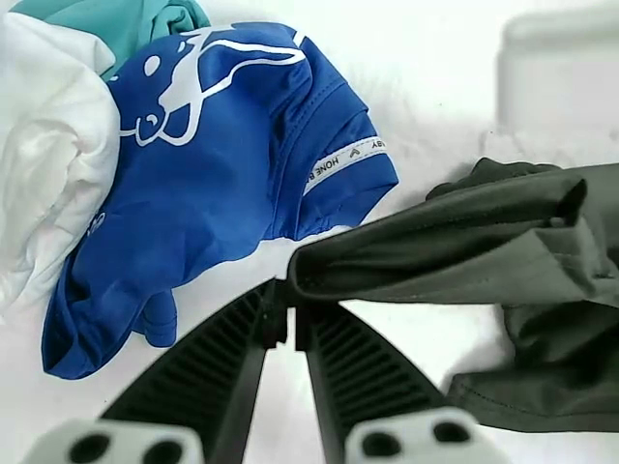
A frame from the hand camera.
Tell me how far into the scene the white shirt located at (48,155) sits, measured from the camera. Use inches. 7.3 in
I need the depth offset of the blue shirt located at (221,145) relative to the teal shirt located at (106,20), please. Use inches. -1.4 in
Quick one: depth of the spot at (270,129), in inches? 9.0 in
